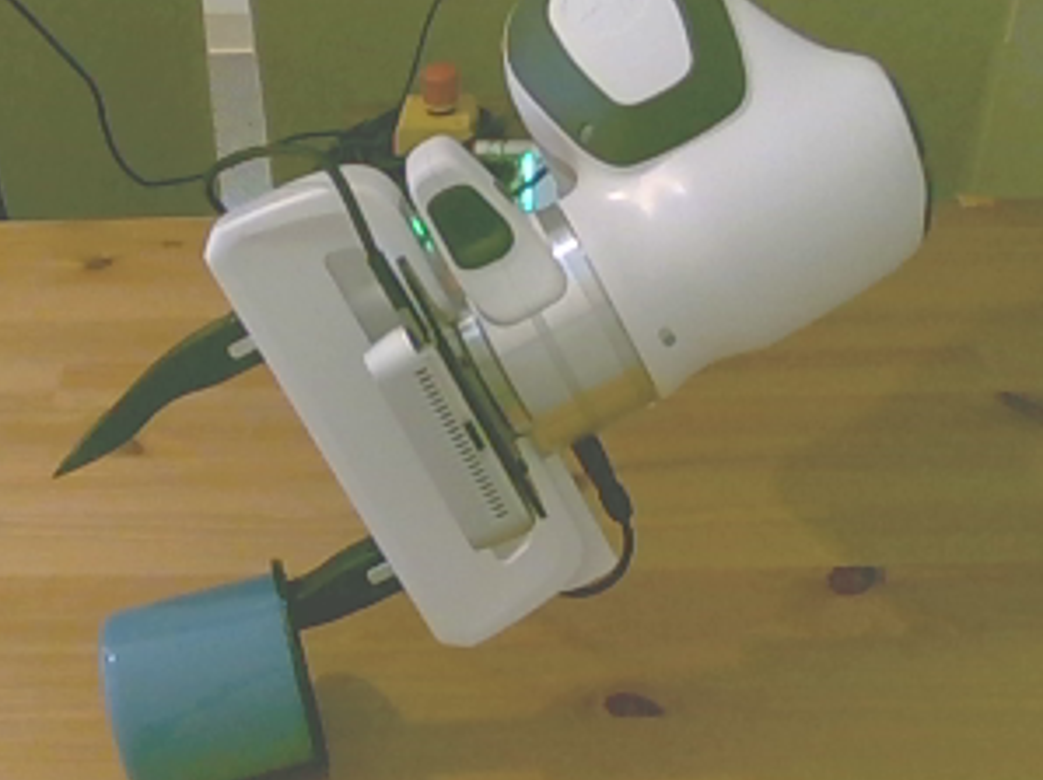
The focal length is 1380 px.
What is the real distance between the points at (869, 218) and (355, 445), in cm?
20.7
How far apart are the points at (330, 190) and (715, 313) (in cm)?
14.6
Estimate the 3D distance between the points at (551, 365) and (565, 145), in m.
0.09
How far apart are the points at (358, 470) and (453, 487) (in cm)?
3.8
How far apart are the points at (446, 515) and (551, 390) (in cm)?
7.4
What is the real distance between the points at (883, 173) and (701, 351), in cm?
9.0
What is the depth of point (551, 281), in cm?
49.6
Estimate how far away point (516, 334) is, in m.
0.50
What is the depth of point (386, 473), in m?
0.53
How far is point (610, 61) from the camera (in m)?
0.51
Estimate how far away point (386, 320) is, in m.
0.52
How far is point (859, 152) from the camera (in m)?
0.49
